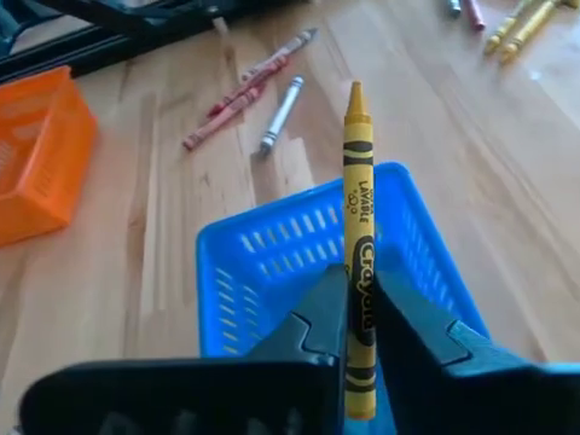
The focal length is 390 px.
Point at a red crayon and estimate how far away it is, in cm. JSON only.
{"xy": [250, 96], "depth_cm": 35.6}
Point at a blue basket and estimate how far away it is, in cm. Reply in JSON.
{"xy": [267, 249], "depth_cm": 22.4}
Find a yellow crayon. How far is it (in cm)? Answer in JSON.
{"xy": [358, 127], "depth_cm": 10.3}
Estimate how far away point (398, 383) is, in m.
0.081
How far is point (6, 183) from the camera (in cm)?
35.9
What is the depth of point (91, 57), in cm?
44.7
